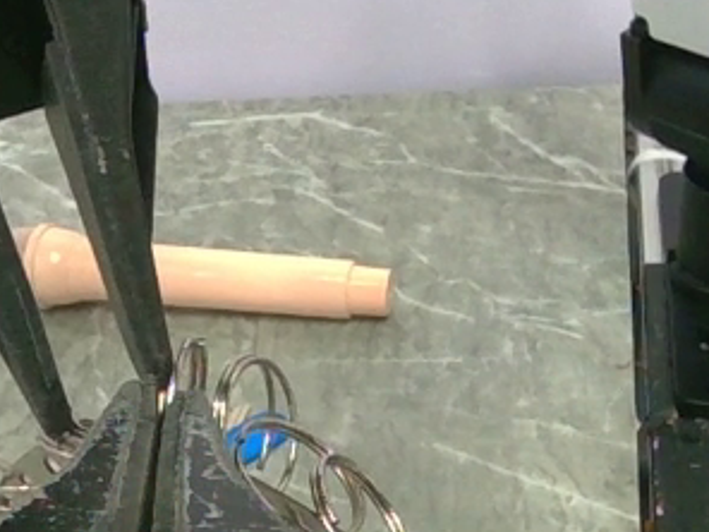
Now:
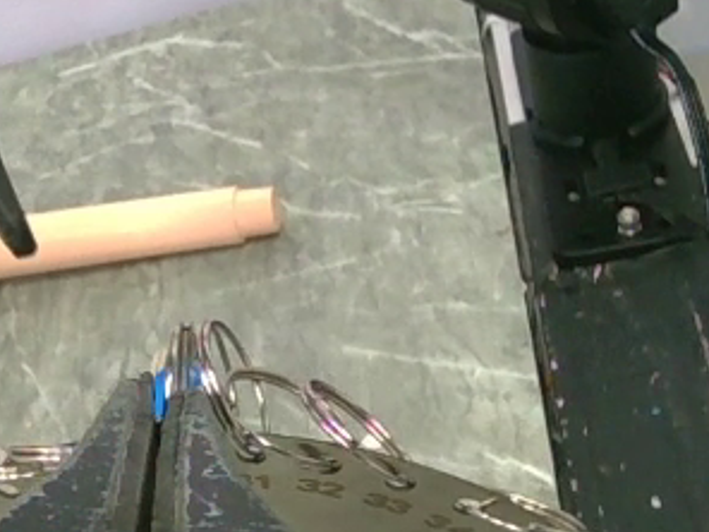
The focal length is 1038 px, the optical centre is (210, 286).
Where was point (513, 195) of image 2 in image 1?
[640, 332]
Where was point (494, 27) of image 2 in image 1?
[642, 167]
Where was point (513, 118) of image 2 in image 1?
[650, 258]
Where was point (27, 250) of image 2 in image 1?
moved
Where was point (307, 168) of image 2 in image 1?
[426, 262]
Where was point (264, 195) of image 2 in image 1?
[381, 276]
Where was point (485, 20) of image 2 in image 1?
[635, 158]
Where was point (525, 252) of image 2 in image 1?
[644, 391]
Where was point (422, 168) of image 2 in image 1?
[546, 287]
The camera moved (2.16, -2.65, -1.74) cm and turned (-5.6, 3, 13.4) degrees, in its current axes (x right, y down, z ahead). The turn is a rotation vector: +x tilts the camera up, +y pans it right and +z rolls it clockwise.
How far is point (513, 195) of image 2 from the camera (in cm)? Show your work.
Match in image 1: (640, 332)
Lens distortion: small
Corrected for the turn = (640, 332) rotated by (5.6, -3, -13.4) degrees = (567, 138)
Shift in y = 138 - 195 = -57 px
Pixels from centre = 138 - 286 = -148 px
Depth = (focal length × move down - pixels from centre × move ahead) / shift = (1038 × (-2.65) - (-148) × (-1.74)) / (-57) = (-2750.7 - 257.52) / (-57) = -3008.22 / (-57) = 52.8 cm
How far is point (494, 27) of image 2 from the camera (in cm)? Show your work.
Match in image 1: (642, 167)
Lens distortion: small
Corrected for the turn = (642, 167) rotated by (5.6, -3, -13.4) degrees = (537, -25)
Shift in y = -25 - 27 = -52 px
Pixels from centre = -25 - 286 = -311 px
Depth = (focal length × move down - pixels from centre × move ahead) / shift = (1038 × (-2.65) - (-311) × (-1.74)) / (-52) = (-2750.7 - 541.14) / (-52) = -3291.84 / (-52) = 63.3 cm
